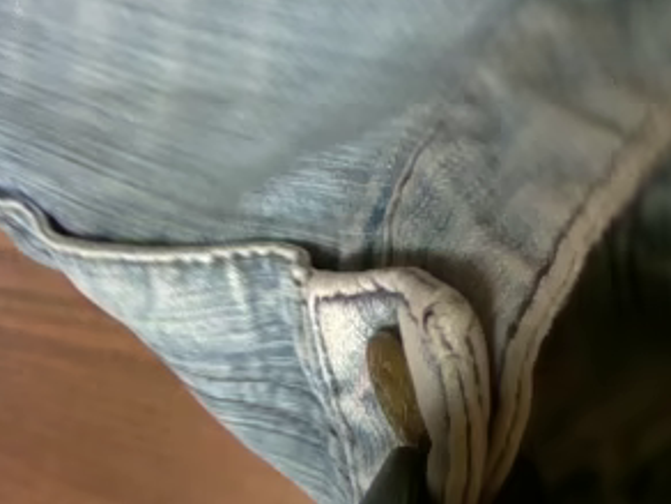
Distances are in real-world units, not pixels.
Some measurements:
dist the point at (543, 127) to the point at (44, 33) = 0.173 m
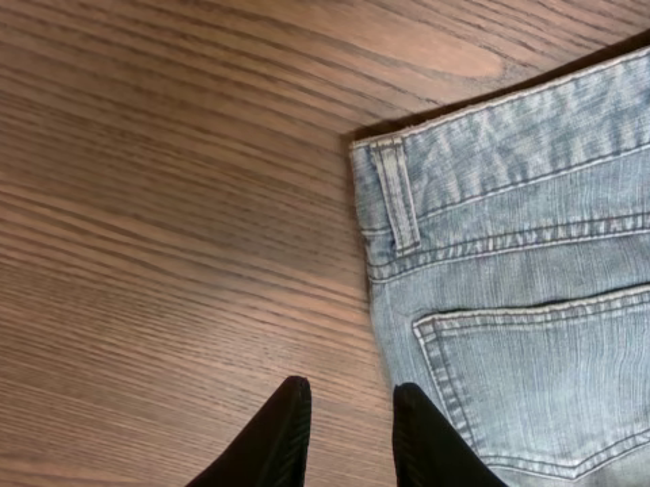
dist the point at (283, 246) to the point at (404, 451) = 0.144 m
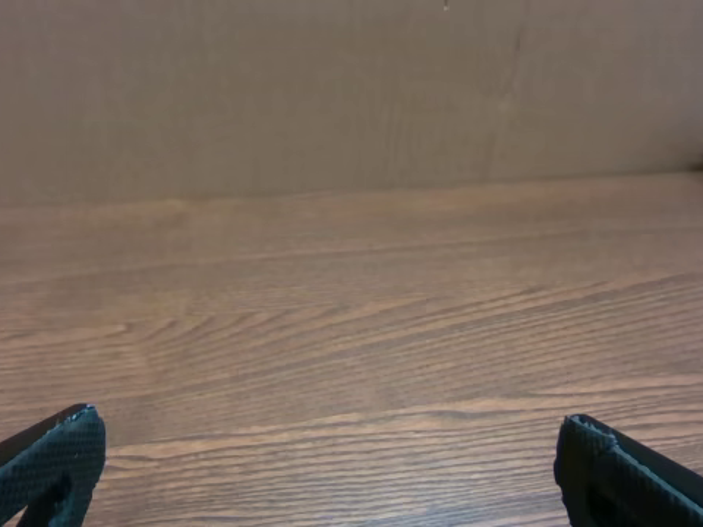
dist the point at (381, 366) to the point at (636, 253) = 0.335 m
